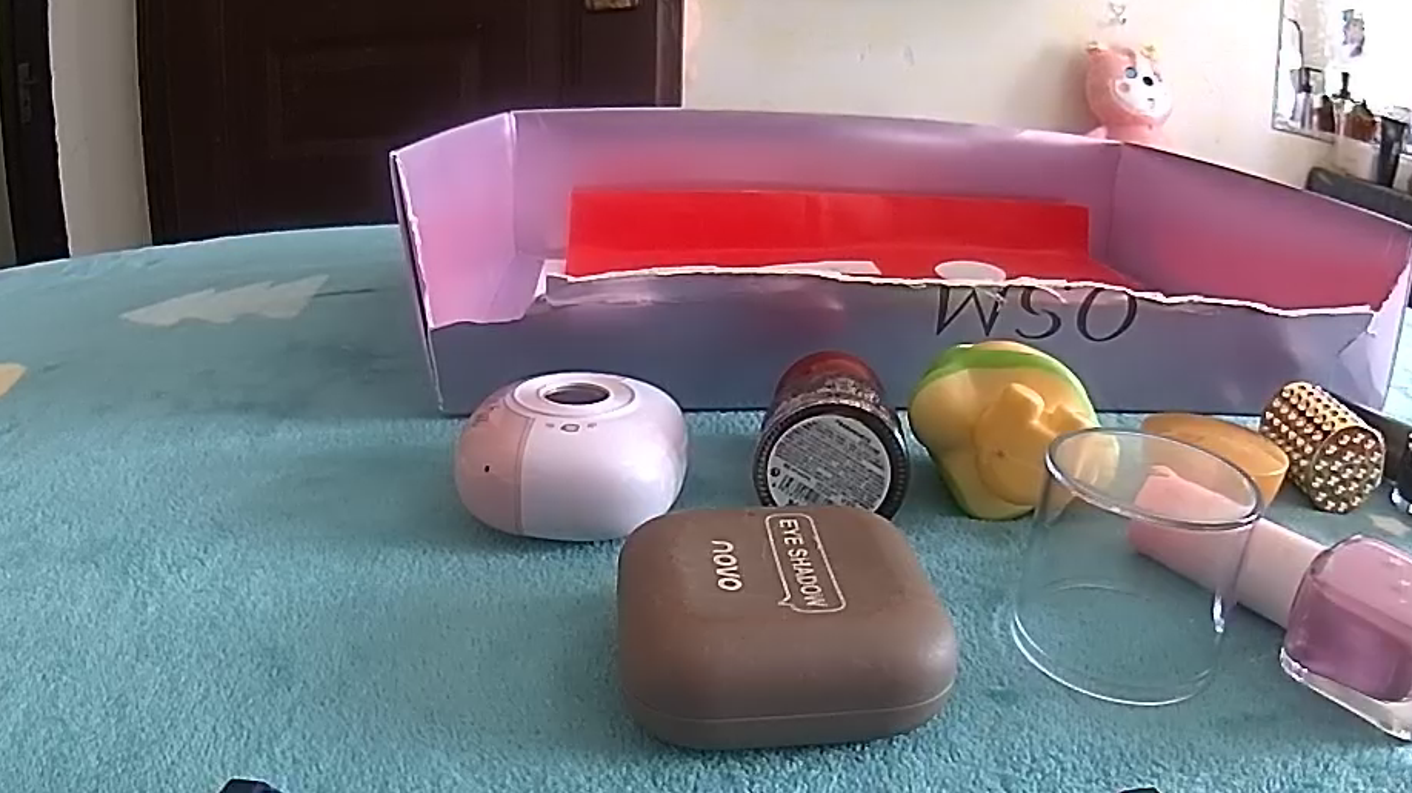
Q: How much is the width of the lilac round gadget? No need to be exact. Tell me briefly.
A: 0.04 m, roughly.
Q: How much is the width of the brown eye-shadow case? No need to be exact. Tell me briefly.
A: 0.05 m, roughly.
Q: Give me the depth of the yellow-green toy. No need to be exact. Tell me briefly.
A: Roughly 0.17 m.
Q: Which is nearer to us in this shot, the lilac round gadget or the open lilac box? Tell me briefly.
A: Should be the lilac round gadget.
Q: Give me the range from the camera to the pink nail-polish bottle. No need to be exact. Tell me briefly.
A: 0.12 m or so.
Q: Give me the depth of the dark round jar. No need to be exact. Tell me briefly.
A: Around 0.18 m.
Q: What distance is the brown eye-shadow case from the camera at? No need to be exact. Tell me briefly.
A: Estimated at 0.12 m.
